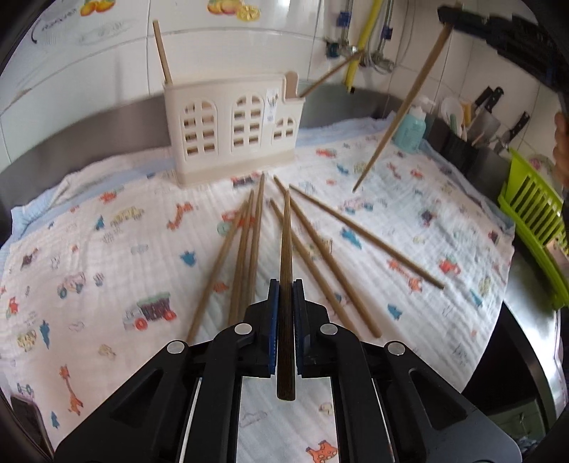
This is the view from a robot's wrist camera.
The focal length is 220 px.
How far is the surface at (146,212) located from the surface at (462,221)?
50.4 centimetres
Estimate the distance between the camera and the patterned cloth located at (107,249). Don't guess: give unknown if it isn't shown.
18.6 centimetres
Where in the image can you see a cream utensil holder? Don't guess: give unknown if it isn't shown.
(231,132)
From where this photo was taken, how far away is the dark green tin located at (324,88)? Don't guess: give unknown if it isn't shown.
unknown
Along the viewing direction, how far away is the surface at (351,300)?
19.1 centimetres
